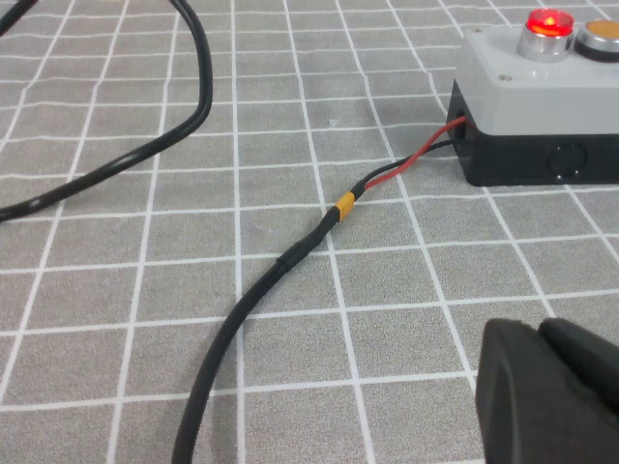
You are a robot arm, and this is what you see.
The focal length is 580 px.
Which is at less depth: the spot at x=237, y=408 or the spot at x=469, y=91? The spot at x=237, y=408
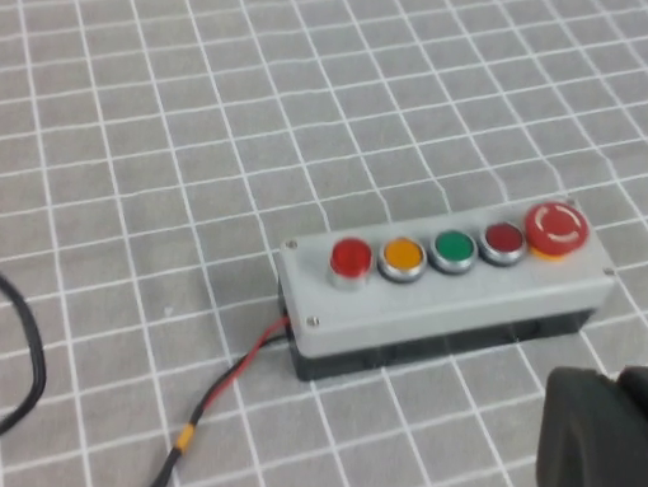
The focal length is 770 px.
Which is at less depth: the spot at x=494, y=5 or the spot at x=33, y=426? The spot at x=33, y=426
